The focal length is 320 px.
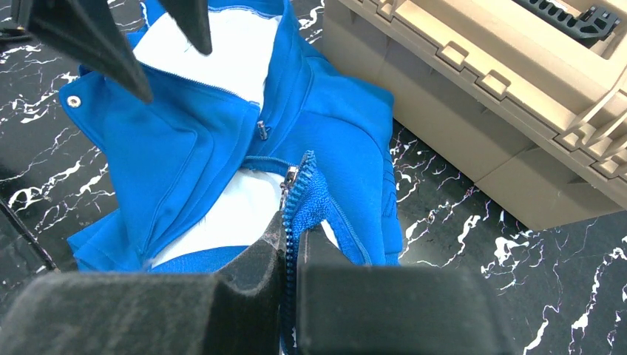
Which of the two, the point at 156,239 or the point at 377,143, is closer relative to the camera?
the point at 156,239

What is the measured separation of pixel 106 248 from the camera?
346 millimetres

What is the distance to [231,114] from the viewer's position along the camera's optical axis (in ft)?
1.22

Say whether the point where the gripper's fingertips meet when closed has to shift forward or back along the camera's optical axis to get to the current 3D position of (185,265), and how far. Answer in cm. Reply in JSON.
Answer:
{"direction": "forward", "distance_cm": 16.1}

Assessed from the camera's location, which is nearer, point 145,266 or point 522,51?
point 522,51

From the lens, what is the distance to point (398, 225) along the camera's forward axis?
1.301ft

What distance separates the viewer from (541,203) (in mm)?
391

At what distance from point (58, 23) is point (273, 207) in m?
0.24

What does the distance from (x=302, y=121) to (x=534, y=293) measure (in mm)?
376

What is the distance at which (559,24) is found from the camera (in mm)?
295

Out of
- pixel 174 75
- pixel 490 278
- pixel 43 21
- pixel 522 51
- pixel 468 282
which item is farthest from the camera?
pixel 490 278

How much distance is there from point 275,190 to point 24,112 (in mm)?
378

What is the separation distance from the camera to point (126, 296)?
32 mm

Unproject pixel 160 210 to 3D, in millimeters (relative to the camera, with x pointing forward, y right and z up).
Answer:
(334, -161, -31)

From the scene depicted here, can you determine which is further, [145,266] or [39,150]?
[39,150]

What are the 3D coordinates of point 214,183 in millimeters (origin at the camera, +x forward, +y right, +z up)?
(353, -110, -2)

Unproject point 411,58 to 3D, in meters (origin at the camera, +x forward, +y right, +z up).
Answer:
(0.380, 0.116, 0.145)

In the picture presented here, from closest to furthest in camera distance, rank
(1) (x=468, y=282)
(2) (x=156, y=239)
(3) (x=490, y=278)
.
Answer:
1. (1) (x=468, y=282)
2. (2) (x=156, y=239)
3. (3) (x=490, y=278)

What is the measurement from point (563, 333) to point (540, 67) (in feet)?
1.10

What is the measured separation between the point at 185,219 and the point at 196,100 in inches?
5.55

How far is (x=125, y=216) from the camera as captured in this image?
344 millimetres

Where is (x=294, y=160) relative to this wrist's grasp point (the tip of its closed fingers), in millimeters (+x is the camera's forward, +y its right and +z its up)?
(223, -15, 41)

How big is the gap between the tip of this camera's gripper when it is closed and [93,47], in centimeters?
17.6

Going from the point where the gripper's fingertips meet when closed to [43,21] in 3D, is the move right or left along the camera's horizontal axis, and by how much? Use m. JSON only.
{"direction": "left", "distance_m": 0.154}

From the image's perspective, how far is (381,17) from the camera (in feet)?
1.12

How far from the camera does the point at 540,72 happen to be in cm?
28.8

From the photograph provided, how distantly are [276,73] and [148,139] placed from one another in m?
0.18
